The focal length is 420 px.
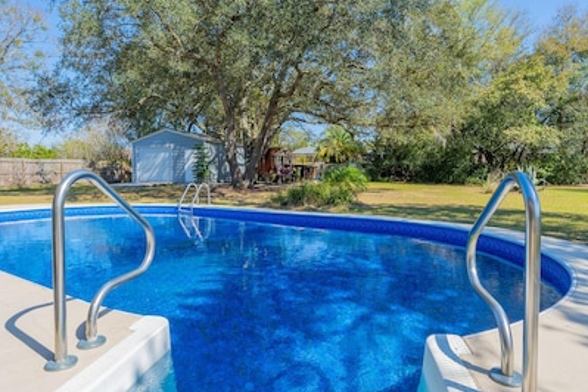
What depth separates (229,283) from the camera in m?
5.04

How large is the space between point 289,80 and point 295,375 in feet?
39.3

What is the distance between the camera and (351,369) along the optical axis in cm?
303

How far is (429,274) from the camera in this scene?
17.6 ft

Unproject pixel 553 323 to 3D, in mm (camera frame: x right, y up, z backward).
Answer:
(1767, -863, -2882)

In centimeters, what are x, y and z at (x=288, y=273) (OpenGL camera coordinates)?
(-8, -100, -548)

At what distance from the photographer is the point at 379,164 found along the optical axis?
77.4 feet

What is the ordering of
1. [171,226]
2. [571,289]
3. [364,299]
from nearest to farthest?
[571,289], [364,299], [171,226]

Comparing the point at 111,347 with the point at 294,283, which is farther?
the point at 294,283

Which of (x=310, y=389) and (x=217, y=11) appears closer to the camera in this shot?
(x=310, y=389)

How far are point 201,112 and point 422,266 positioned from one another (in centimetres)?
1518

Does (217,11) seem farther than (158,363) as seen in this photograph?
Yes

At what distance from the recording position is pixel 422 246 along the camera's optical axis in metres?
6.90

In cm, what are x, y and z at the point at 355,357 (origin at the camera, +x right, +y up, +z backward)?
(47, -121, -320)

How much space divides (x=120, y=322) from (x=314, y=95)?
1165cm

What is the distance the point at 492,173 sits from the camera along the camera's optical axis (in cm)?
1913

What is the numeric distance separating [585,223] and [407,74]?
6.60 meters

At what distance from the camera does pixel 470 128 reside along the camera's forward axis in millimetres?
20184

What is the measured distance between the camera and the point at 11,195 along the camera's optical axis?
544 inches

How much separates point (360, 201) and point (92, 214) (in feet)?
23.8

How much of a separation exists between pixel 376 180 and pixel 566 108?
9.65 metres

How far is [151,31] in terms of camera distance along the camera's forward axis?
398 inches

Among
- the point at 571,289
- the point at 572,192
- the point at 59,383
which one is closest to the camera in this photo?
the point at 59,383
